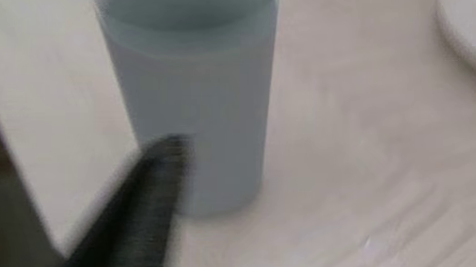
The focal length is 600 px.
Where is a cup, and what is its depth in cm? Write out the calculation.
Position in the image: (189, 80)
Endpoints: (121, 94), (271, 81)
Size in pixels = sqrt((271 - 121)^2 + (94 - 81)^2) = 151 px
True size ≈ 6.9 cm
Distance from the camera = focal length * true size / size in pixels = 600 * 6.9 / 151 = 27.4 cm
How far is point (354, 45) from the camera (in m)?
0.44
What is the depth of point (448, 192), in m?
0.34
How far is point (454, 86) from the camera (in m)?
0.41
